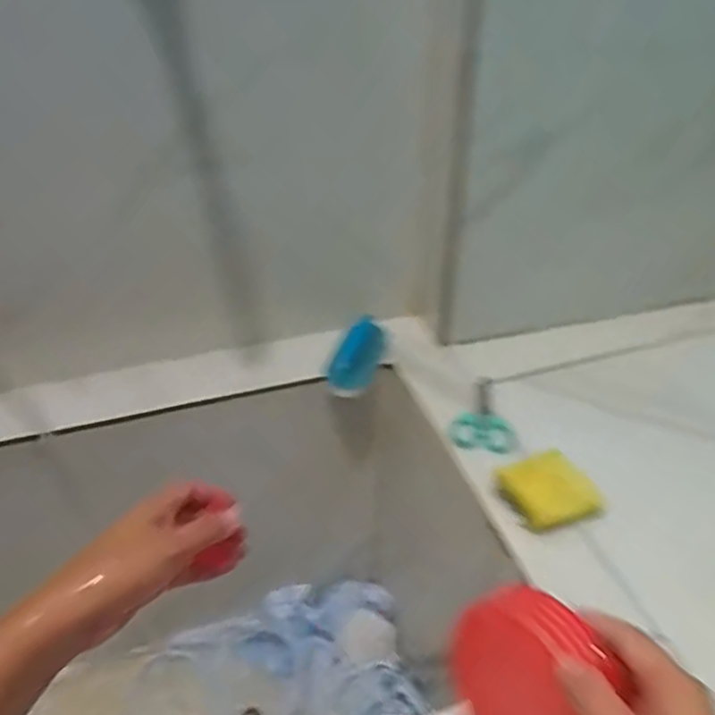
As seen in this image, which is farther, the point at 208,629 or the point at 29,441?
the point at 208,629

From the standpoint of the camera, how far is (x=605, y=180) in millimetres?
821

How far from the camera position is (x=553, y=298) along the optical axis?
88.5 centimetres

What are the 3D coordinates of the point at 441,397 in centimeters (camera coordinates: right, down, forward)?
(9.4, 4.4, 77.8)

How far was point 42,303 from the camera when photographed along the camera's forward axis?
0.76 metres

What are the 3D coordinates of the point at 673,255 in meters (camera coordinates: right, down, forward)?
(0.410, -0.133, 0.906)

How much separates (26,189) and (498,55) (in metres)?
0.49

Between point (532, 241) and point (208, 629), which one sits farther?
point (208, 629)

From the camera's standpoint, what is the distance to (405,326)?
0.88m

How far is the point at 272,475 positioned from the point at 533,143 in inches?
19.32

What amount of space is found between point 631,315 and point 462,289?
256 mm

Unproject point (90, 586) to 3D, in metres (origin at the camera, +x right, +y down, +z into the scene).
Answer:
(-0.149, 0.128, 0.389)

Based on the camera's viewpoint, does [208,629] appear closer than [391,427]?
No

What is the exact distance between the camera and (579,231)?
2.781 feet

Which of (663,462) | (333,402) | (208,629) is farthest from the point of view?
(208,629)

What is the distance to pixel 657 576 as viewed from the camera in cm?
60.2

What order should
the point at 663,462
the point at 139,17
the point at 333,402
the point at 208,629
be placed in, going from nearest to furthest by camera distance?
1. the point at 139,17
2. the point at 663,462
3. the point at 333,402
4. the point at 208,629

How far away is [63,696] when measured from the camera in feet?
2.95

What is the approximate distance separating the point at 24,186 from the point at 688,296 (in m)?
0.82

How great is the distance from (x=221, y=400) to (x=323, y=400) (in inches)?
4.69

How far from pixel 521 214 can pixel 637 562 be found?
39.5 cm

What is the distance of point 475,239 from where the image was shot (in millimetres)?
784

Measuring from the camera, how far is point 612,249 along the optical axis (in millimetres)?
880
